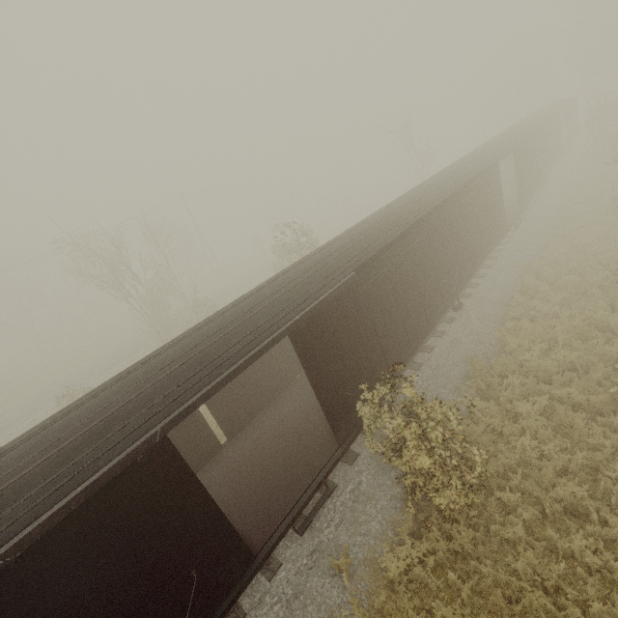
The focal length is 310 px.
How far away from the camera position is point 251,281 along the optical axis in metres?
34.3

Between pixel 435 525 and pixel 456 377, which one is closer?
pixel 435 525

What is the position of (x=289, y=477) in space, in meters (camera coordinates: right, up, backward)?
(-0.47, -3.97, -7.27)

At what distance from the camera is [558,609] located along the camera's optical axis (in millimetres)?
5254

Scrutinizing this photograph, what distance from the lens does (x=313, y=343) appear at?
6.79m

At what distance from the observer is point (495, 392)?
9477 mm

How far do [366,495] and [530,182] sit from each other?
21.2 metres

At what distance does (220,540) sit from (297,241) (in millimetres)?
15899

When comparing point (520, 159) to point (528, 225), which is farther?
point (528, 225)

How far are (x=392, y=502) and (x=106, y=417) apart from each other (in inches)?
253

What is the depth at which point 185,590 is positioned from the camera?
4.97 m

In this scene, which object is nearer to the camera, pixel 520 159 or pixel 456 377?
pixel 456 377

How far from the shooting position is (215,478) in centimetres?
810

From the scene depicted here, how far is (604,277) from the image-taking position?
40.4ft

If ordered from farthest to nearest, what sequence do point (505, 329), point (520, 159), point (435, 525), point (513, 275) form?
point (520, 159)
point (513, 275)
point (505, 329)
point (435, 525)

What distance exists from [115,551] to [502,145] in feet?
74.0

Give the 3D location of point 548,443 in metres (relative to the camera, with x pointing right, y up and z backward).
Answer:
(5.66, -3.18, -7.29)

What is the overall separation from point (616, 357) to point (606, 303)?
3.10 m

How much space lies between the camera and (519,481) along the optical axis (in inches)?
274

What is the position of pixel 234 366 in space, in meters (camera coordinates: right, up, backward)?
(-1.31, -1.01, -5.41)

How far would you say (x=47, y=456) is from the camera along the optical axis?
4.52 metres

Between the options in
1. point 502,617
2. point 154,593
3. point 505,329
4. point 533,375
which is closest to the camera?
point 154,593
